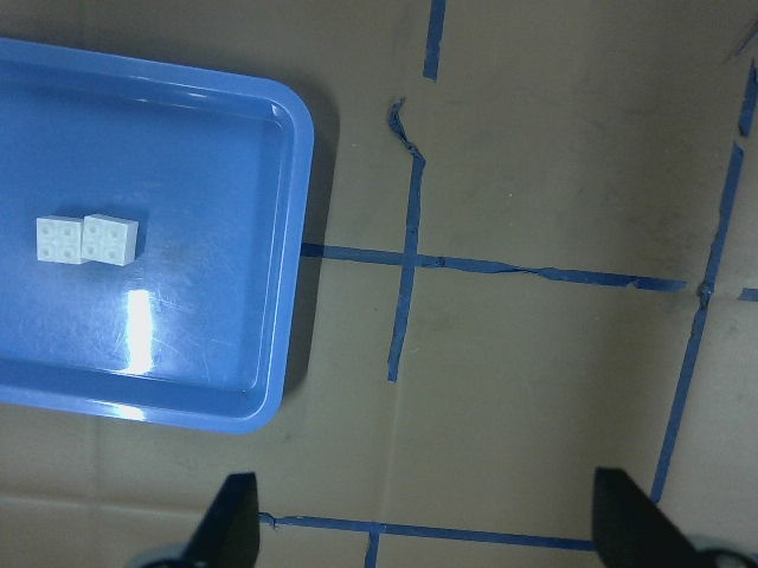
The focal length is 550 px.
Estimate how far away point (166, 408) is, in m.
0.424
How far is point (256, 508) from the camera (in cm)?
14.6
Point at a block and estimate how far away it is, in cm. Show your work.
Position in the image: (109, 237)
Edges: (105, 261), (112, 218)
Size in the image = sqrt((112 - 105)**2 + (261 - 218)**2) = 44 px
Real size ~ 3.3 cm
Distance from the camera = focal length * real size / size in the image = 550 * 3.3 / 44 = 41.2 cm
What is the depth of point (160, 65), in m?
0.370
